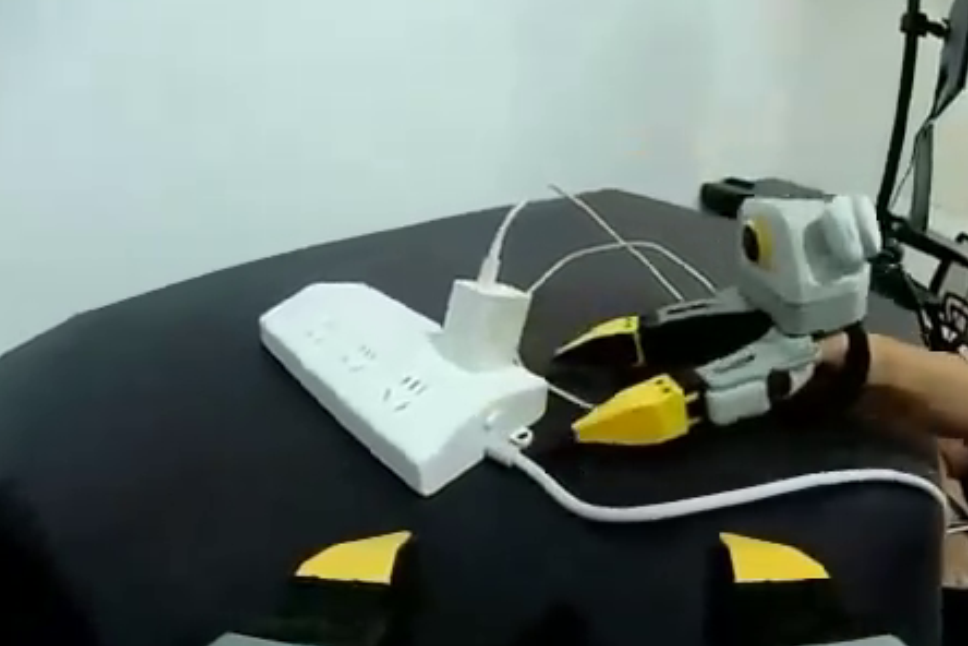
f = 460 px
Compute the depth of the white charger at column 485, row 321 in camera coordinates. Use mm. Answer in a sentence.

From the lens, the white charger at column 485, row 321 is about 256 mm away.

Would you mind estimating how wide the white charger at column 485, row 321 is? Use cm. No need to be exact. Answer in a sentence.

Side to side, the width of the white charger at column 485, row 321 is about 5 cm.

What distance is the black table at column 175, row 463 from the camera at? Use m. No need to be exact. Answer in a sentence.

Seen from the camera, the black table at column 175, row 463 lies at a depth of 0.19 m.

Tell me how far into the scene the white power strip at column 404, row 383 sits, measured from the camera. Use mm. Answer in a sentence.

The range from the camera to the white power strip at column 404, row 383 is 245 mm.

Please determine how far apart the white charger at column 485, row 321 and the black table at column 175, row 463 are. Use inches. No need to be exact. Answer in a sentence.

The distance separating the white charger at column 485, row 321 and the black table at column 175, row 463 is roughly 8 in.

